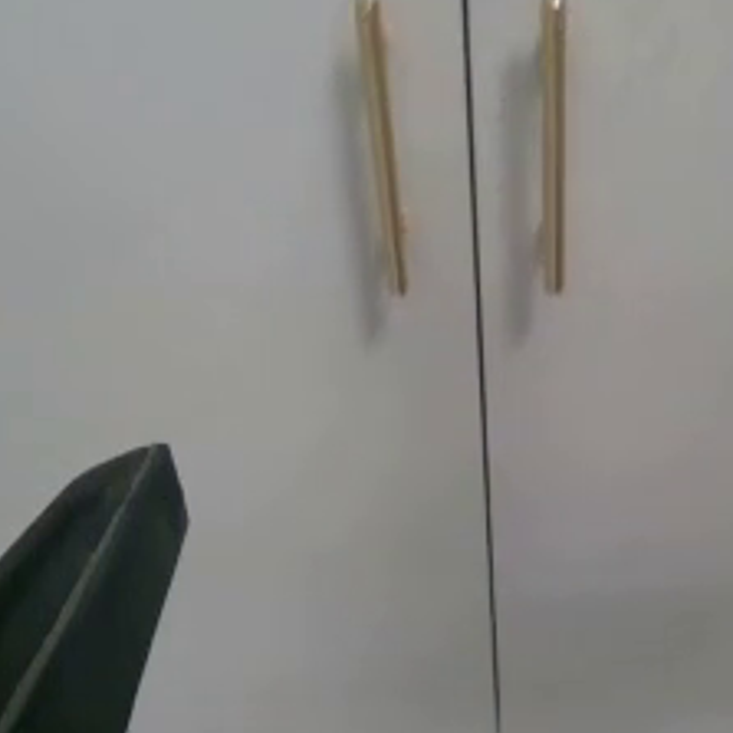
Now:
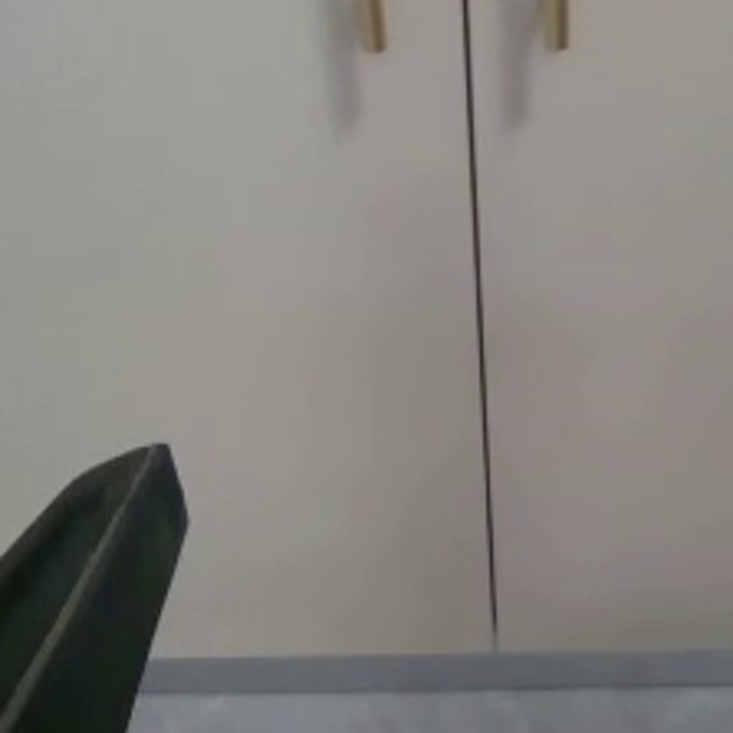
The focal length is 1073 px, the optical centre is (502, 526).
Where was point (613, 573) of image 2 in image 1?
[604, 683]
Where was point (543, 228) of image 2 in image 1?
[541, 415]
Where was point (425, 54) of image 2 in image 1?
[439, 286]
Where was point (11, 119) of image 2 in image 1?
[80, 335]
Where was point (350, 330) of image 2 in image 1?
[371, 494]
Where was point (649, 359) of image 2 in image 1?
[634, 515]
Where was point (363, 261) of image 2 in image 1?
[383, 441]
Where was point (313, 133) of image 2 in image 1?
[341, 345]
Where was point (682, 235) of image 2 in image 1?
[662, 420]
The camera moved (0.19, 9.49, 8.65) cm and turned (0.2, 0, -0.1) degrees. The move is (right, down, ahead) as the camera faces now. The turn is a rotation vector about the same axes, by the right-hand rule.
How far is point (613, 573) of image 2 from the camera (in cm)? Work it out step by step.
Match in image 1: (604, 683)
Lens distortion: small
With the camera's turn undone = (604, 683) rotated by (-0.2, 0, 0.1) degrees = (604, 687)
Disparity in y = 687 - 573 = 114 px
Pixels from centre = 687 - 526 = 161 px
Depth = (focal length * move down - pixels from centre * move ahead) / disparity = (1073 * 9.49 - 161 * 8.65) / 114 = (10182.77 - 1392.65) / 114 = 8790.12 / 114 = 77.1 cm
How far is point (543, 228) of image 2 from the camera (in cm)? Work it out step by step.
Match in image 1: (541, 415)
Lens distortion: small
With the camera's turn undone = (541, 415) rotated by (-0.2, 0, 0.1) degrees = (541, 419)
Disparity in y = 419 - 228 = 191 px
Pixels from centre = 419 - 526 = -107 px
Depth = (focal length * move down - pixels from centre * move ahead) / disparity = (1073 * 9.49 - (-107) * 8.65) / 191 = (10182.77 - (-925.55)) / 191 = 11108.32 / 191 = 58.2 cm
